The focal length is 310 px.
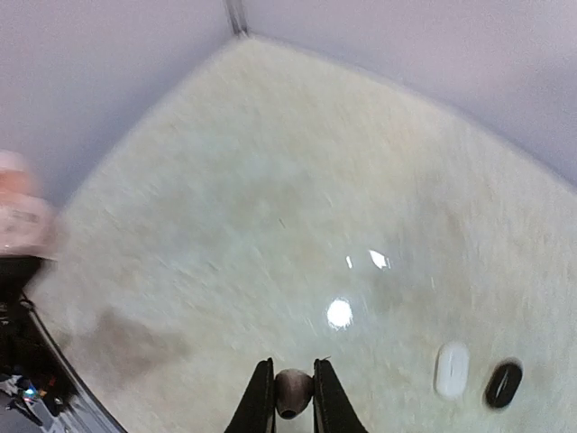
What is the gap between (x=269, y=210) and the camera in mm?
422

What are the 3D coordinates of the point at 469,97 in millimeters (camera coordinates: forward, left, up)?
(449, -314, 205)

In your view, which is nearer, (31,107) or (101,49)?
(31,107)

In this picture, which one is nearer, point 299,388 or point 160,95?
point 299,388

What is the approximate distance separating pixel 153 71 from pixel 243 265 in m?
0.438

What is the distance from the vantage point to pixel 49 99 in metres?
0.374

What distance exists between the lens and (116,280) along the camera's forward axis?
15.51 inches

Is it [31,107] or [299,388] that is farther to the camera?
[31,107]

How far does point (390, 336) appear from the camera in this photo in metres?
0.336

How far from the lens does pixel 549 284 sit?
332 millimetres

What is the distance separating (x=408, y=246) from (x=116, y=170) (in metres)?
0.487

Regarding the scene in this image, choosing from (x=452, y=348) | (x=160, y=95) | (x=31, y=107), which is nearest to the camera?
(x=452, y=348)

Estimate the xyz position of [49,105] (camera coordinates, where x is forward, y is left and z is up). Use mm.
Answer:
(378, 398, 182)

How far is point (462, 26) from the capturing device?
1.172 feet

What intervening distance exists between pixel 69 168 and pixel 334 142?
484 mm

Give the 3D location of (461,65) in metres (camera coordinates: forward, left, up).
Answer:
(0.412, -0.283, 0.246)

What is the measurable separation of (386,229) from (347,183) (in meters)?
0.086

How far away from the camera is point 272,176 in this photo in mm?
446

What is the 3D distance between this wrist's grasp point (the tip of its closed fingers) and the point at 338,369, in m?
0.270

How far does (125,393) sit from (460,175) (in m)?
0.574

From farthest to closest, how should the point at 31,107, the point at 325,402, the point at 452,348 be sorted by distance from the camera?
the point at 31,107 > the point at 452,348 > the point at 325,402

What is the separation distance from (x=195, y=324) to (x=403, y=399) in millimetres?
272

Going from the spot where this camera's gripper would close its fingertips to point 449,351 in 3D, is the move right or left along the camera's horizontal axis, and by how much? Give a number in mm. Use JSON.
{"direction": "right", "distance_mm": 187}

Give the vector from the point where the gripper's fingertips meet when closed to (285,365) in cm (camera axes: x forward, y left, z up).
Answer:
(23.8, 0.6, -12.4)

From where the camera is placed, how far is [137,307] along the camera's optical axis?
374mm

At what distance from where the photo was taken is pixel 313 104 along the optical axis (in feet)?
1.653

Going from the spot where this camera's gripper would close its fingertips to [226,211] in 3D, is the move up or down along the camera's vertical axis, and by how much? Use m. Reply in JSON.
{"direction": "up", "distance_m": 0.058}
